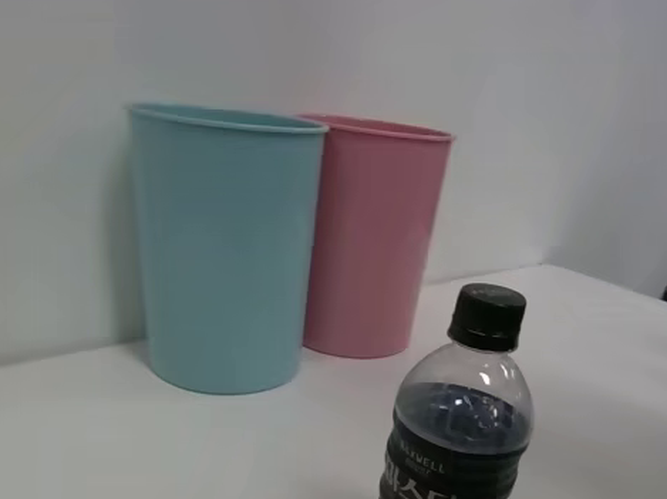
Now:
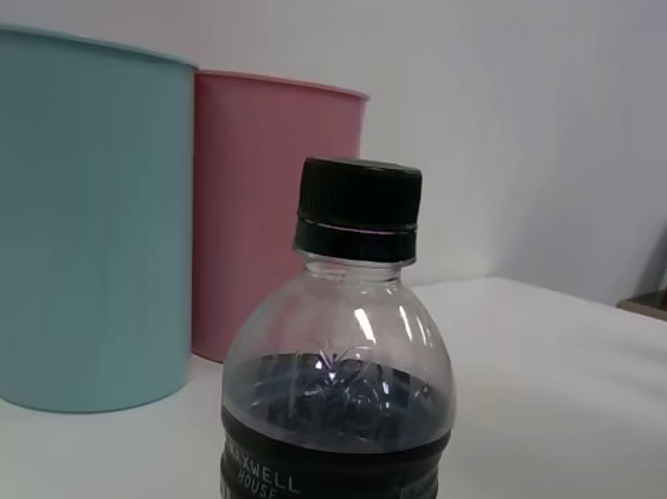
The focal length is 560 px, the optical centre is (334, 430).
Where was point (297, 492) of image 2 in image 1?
[444, 473]
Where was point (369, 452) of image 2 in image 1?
[486, 453]
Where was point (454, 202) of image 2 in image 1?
[514, 199]
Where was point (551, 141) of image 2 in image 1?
[609, 136]
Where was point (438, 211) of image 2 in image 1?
[500, 207]
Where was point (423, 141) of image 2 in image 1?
[490, 147]
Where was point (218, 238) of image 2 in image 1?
[327, 255]
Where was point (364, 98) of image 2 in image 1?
[451, 139]
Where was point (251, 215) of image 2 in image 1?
[355, 238]
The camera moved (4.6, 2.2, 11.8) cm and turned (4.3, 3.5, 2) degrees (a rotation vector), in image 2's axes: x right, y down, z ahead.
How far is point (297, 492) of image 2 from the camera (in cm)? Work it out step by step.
Match in image 1: (444, 473)
Lens distortion: small
Without the rotation = (444, 473) rotated by (-4.3, -3.5, -2) degrees = (412, 512)
Disparity in x = 412 - 297 = 115 px
Pixels from centre = 412 - 334 = 78 px
Depth = (focal length * move right - pixels from centre * move ahead) / disparity = (560 * 4.6 - 78 * 11.8) / 115 = (2576 - 920.4) / 115 = 1655.6 / 115 = 14.4 cm
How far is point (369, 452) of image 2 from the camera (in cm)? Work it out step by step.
Match in image 1: (486, 453)
Lens distortion: small
Without the rotation = (486, 453) rotated by (-4.3, -3.5, -2) degrees = (452, 490)
Disparity in x = 452 - 369 = 83 px
Pixels from centre = 452 - 334 = 118 px
Depth = (focal length * move right - pixels from centre * move ahead) / disparity = (560 * 4.6 - 118 * 11.8) / 83 = (2576 - 1392.4) / 83 = 1183.6 / 83 = 14.3 cm
